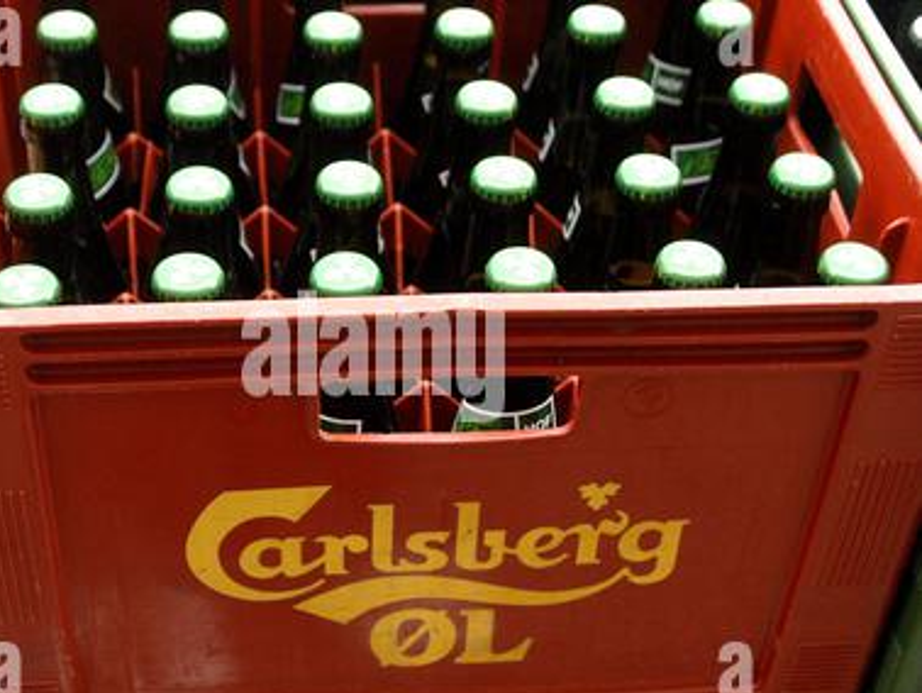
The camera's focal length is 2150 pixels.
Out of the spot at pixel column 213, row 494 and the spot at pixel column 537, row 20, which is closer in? the spot at pixel column 213, row 494
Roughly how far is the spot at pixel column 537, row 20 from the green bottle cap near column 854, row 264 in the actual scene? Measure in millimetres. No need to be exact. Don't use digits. three hundred eighteen millimetres
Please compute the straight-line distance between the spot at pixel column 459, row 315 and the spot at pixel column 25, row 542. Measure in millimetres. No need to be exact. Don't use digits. two hundred thirteen millimetres
